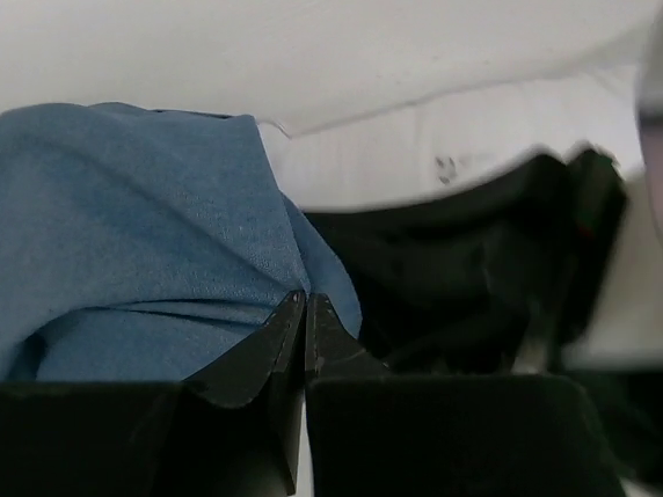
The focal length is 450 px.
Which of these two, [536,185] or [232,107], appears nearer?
[536,185]

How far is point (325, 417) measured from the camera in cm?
3.6

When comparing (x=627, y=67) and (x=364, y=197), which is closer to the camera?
(x=364, y=197)

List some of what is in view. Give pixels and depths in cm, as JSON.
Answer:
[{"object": "pillowcase", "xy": [123, 234], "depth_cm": 21.1}]

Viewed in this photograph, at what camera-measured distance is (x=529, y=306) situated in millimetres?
117

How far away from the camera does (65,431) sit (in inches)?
1.23

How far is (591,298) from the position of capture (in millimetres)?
122

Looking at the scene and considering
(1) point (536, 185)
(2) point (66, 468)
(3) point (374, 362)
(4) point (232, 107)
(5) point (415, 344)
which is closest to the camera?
(2) point (66, 468)

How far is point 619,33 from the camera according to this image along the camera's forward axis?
42.7 cm

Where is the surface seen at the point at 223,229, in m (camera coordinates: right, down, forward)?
(-0.047, -0.008, 0.196)

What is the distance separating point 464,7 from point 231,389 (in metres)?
0.459

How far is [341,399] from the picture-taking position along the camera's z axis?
0.110 ft

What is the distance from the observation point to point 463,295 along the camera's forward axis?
126mm

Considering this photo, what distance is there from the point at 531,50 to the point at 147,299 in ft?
1.339

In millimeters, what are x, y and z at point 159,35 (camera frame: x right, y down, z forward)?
(-165, -204, 429)

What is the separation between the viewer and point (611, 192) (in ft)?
0.428

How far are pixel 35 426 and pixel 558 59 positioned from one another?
49.5cm

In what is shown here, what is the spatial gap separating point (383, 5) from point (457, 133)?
25.7 cm
